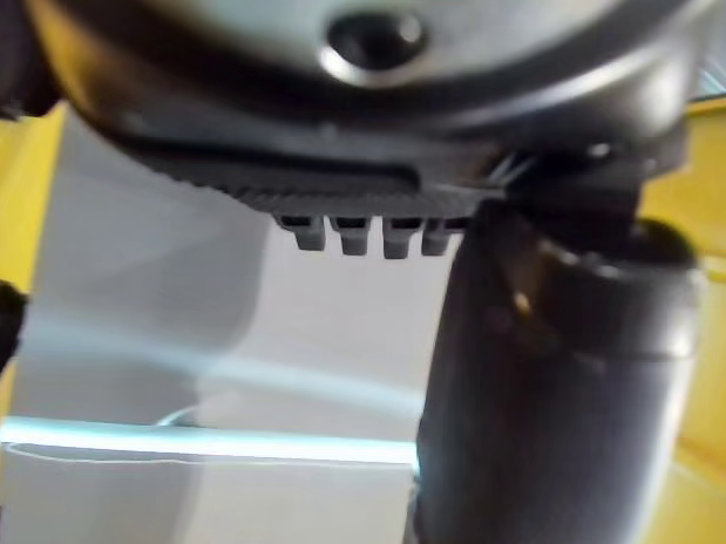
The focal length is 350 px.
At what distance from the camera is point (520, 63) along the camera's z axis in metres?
0.048

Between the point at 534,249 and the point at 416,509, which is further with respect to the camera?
the point at 416,509

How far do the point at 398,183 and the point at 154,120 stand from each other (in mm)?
38

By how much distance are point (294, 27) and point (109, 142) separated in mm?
33

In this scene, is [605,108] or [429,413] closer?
[605,108]

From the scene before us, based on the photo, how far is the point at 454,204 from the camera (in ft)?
0.210

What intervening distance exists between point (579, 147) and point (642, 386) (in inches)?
1.41

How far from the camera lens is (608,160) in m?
0.053

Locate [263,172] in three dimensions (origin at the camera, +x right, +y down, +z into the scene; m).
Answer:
(-0.017, -0.017, 0.062)

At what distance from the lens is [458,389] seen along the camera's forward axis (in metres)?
0.062

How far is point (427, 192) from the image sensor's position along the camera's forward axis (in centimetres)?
6.1

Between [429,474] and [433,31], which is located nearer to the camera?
[433,31]

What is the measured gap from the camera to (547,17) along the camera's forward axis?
0.044 metres

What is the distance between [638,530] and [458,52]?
0.252 ft

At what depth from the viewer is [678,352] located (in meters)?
0.045

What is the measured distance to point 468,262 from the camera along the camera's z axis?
0.204 ft

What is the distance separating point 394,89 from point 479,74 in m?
0.012

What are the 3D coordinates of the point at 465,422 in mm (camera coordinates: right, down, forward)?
(18, 27, 61)

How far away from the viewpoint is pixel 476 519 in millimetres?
60

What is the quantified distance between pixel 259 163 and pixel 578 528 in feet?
0.259

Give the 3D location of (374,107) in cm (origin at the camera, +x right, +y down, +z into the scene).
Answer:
(0.2, -2.4, 5.1)
